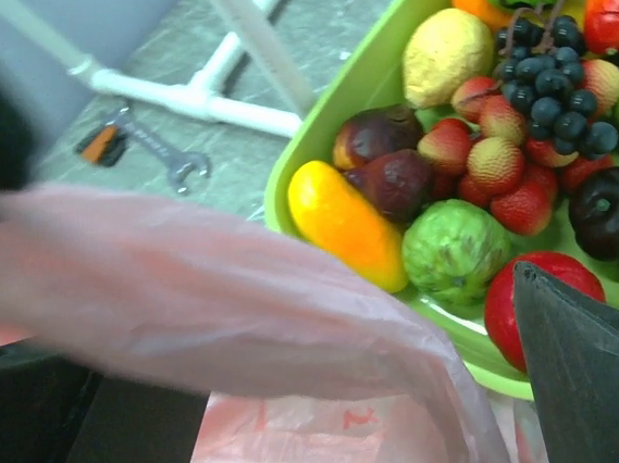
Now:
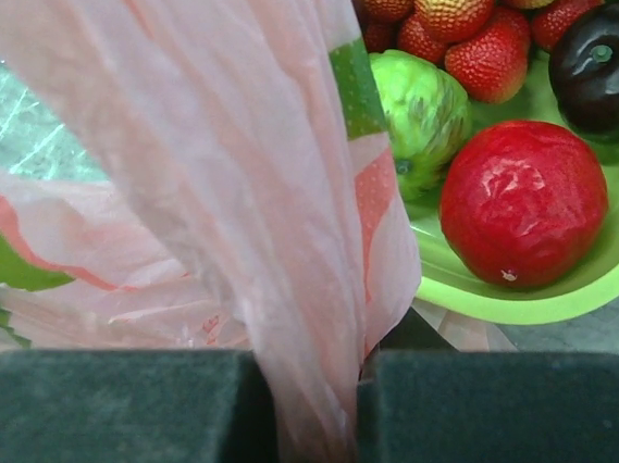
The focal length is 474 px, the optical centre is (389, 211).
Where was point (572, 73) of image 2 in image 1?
[583, 217]
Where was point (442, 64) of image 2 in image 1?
[488, 208]
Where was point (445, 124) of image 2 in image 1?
[487, 254]
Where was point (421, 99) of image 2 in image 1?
[470, 237]
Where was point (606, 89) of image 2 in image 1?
[605, 231]
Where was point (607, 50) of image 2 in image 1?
[606, 203]
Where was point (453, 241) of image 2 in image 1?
[492, 338]
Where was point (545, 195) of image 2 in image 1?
hidden
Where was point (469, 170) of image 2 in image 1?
[503, 287]
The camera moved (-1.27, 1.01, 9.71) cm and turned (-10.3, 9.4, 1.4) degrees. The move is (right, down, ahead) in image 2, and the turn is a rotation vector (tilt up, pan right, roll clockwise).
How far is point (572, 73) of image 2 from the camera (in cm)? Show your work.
Same point in image 1: (583, 217)
Lens distortion: small
Corrected for the turn = (583, 217) rotated by (10.3, -9.4, -1.4) degrees = (498, 129)
Parallax in x = 498 - 572 = -74 px
Pixels from centre = 498 - 389 = 109 px
Depth = (focal length × move right - pixels from centre × move ahead) / parallax = (474 × (-1.27) - 109 × 9.71) / (-74) = (-601.98 - 1058.39) / (-74) = -1660.37 / (-74) = 22.4 cm
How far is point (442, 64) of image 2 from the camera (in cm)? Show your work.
Same point in image 1: (488, 208)
Lens distortion: small
Corrected for the turn = (488, 208) rotated by (10.3, -9.4, -1.4) degrees = (409, 121)
Parallax in y = 121 - 64 = 57 px
Pixels from centre = 121 - 211 = -90 px
Depth = (focal length × move down - pixels from centre × move ahead) / parallax = (474 × 1.01 - (-90) × 9.71) / 57 = (478.74 - (-873.9)) / 57 = 1352.64 / 57 = 23.7 cm
